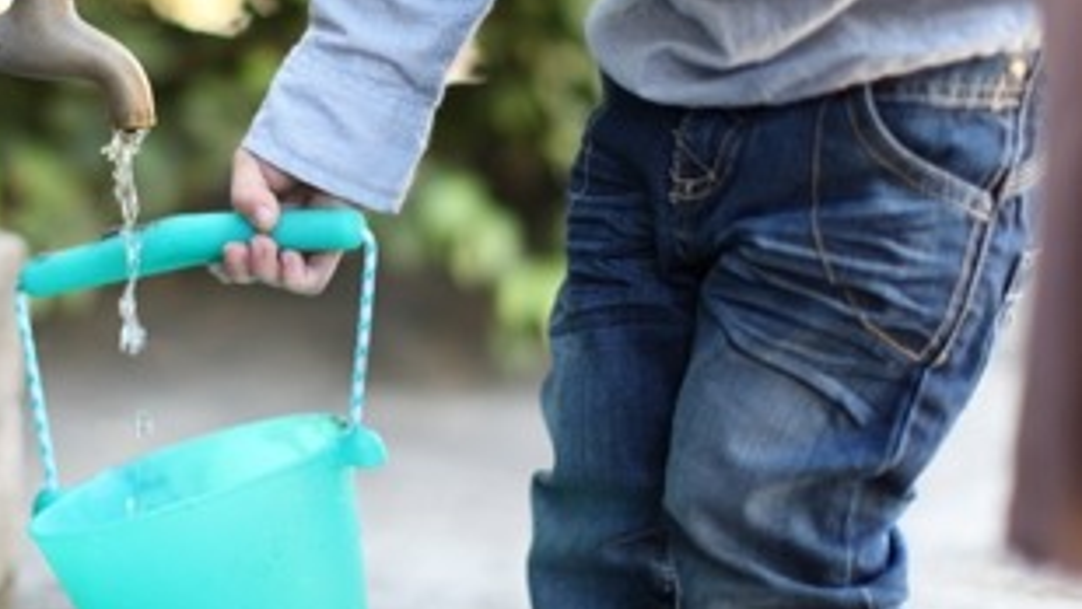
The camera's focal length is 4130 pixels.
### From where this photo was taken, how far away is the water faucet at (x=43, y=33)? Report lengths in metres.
Looks like 1.812 metres.

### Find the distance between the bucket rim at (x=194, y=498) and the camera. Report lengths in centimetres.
Its depth is about 177.0 centimetres.

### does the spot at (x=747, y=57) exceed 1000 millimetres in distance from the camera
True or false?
true

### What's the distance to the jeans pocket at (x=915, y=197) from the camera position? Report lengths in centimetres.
I'd say 169.4 centimetres.

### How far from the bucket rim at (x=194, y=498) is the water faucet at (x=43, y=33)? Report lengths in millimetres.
Approximately 216 millimetres.

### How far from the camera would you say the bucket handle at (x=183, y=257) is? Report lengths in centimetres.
183.7 centimetres, roughly.

